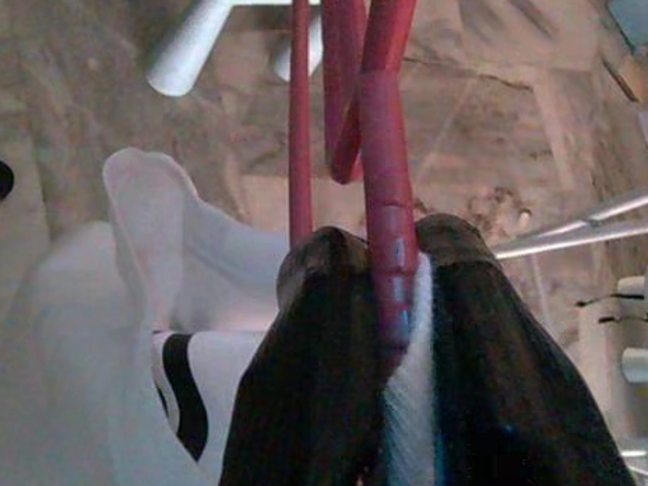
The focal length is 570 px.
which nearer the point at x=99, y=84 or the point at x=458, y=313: point at x=458, y=313
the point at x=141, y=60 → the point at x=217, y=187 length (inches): 9.5
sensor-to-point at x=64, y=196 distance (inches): 31.6
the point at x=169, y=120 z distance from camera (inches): 35.5
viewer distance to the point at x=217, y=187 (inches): 35.9
